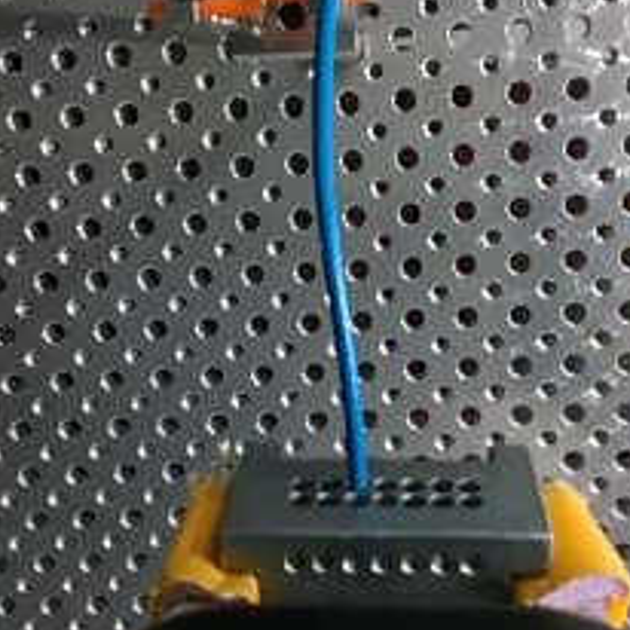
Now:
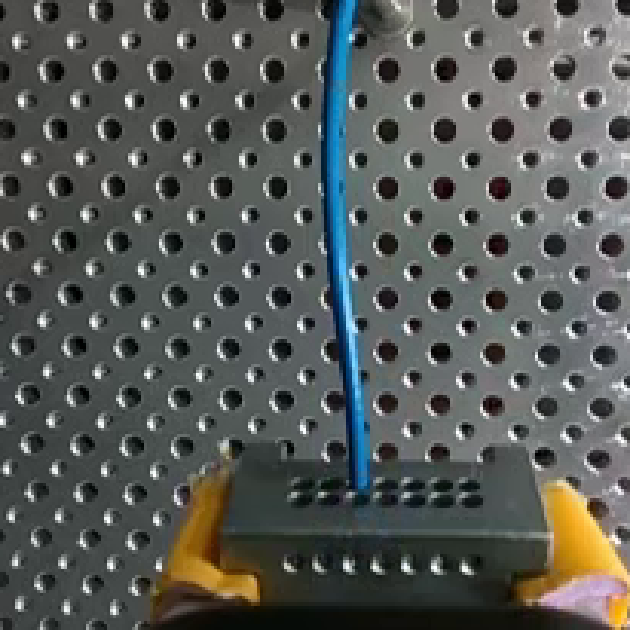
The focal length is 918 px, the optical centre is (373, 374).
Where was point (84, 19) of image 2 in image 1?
[47, 69]
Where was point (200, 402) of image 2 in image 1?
[187, 428]
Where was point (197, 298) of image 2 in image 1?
[178, 330]
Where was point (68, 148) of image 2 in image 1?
[42, 193]
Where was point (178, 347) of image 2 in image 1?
[163, 377]
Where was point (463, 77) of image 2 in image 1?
[421, 107]
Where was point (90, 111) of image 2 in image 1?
[60, 157]
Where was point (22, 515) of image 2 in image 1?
[24, 543]
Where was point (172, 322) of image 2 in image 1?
[155, 354]
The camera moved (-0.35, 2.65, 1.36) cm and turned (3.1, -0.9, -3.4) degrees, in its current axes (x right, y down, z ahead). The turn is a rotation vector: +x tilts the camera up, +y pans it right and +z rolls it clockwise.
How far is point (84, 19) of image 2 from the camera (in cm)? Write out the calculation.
In image 1: (47, 69)
Lens distortion: small
With the camera's turn undone = (47, 69) rotated by (-3.1, 0.9, 3.4) degrees = (85, 107)
Disparity in y = 107 − 19 = 88 px
Pixels from centre = 107 − 374 = -267 px
Depth = (focal length × move down − pixels from centre × move ahead) / disparity = (918 × 2.65 − (-267) × 1.36) / 88 = (2432.7 − (-363.12)) / 88 = 2795.82 / 88 = 31.8 cm
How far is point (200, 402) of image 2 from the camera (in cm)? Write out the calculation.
In image 1: (187, 428)
Lens distortion: small
With the camera's turn undone = (187, 428) rotated by (-3.1, 0.9, 3.4) degrees = (197, 467)
Disparity in y = 467 − 402 = 65 px
Pixels from centre = 467 − 374 = 93 px
Depth = (focal length × move down − pixels from centre × move ahead) / disparity = (918 × 2.65 − 93 × 1.36) / 65 = (2432.7 − 126.48) / 65 = 2306.22 / 65 = 35.5 cm
